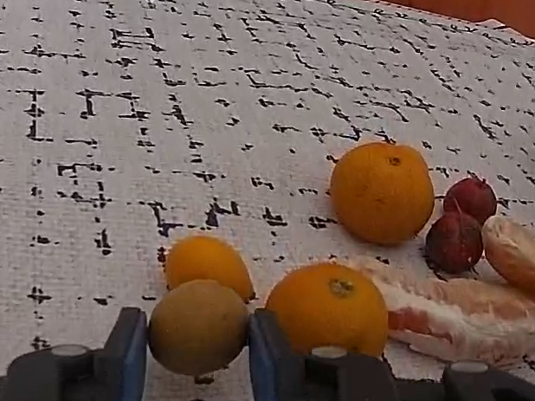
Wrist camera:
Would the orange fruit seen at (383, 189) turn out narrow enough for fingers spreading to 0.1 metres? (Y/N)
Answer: Y.
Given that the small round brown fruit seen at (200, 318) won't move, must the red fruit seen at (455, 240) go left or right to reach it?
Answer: Left.
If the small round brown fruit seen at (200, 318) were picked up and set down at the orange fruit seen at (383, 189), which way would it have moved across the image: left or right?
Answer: Right.
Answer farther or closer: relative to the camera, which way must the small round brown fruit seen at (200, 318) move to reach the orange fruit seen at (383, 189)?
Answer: Farther.
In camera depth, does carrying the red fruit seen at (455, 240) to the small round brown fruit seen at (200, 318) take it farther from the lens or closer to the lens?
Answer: Closer.
